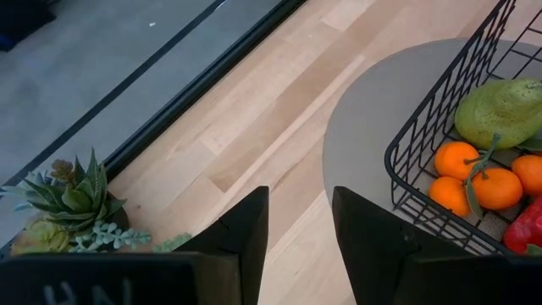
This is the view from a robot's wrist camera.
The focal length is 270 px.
How far must the jaws travel forward to reach the level of the pear at (500, 109)?
A. 28 cm B. 18 cm
Answer: B. 18 cm
From where the fingers are now, what move reaches the red bell pepper at (523, 231)? Give all three directions.
A. right by 22 cm, down by 10 cm and forward by 12 cm B. left by 22 cm, up by 10 cm and forward by 12 cm C. right by 22 cm, up by 10 cm and forward by 12 cm D. left by 22 cm, down by 10 cm and forward by 12 cm
Answer: A. right by 22 cm, down by 10 cm and forward by 12 cm
Compared with the jaws, is the pear at (500, 109) on the left or the right?
A. left B. right
Answer: B. right
